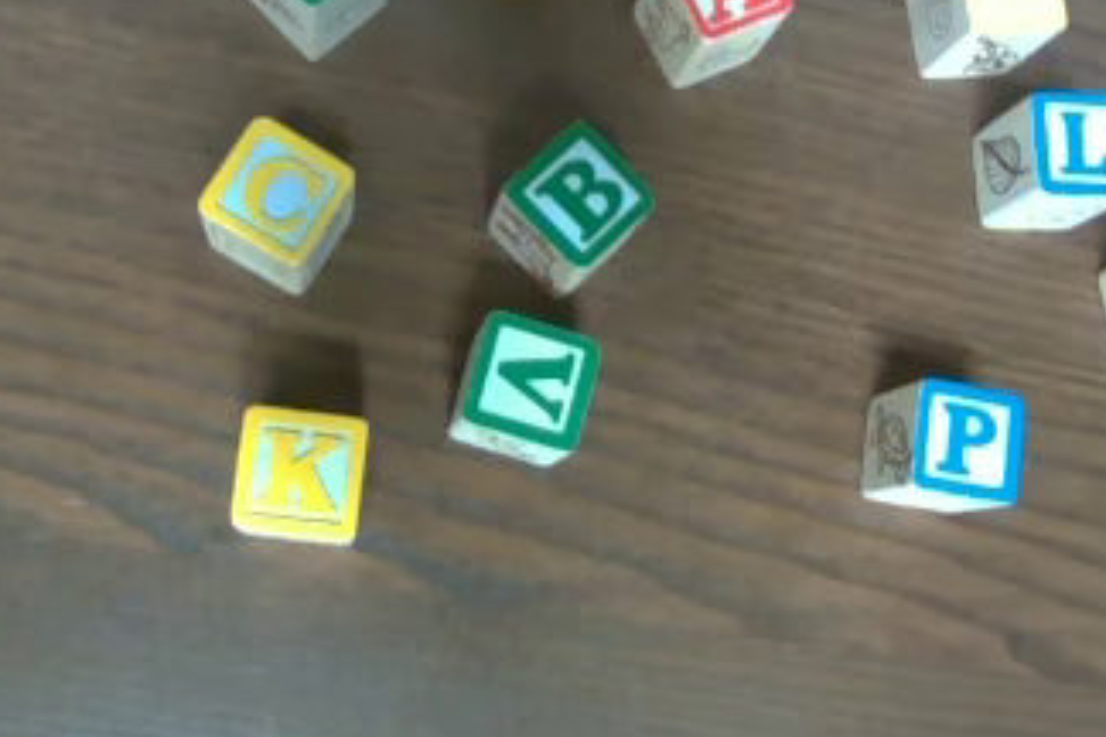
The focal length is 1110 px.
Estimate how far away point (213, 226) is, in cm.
28.2
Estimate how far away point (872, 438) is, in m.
0.316
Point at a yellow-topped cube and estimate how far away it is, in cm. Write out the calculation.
Position in the image: (302, 455)
Opposite edges: (292, 540), (307, 415)
Size in pixels = sqrt((307 - 292)**2 + (540 - 415)**2) = 126 px
Real size ~ 3.1 cm
Distance = focal length * real size / size in pixels = 1110 * 3.1 / 126 = 27.3 cm
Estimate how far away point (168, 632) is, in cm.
28.9
